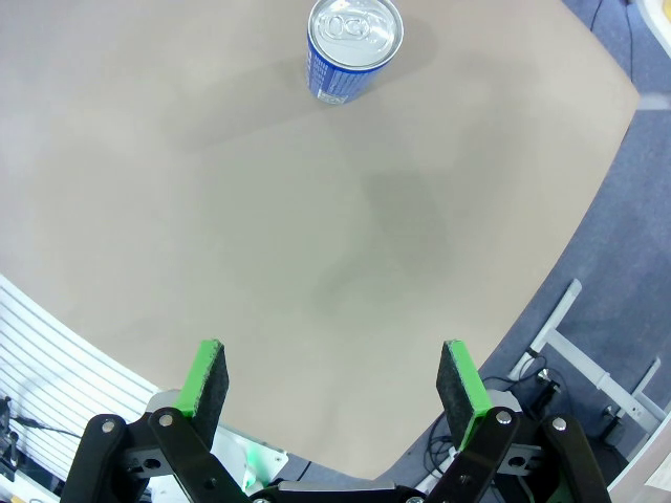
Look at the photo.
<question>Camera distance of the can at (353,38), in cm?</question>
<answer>18.5 centimetres</answer>
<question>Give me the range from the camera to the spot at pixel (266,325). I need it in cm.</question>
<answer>36.4 centimetres</answer>
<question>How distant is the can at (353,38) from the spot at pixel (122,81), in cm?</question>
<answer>23.9 centimetres</answer>
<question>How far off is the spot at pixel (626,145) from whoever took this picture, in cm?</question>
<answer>124.8 centimetres</answer>
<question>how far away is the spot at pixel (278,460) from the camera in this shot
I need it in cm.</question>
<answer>55.4 centimetres</answer>
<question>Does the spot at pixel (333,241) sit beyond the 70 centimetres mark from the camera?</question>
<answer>No</answer>
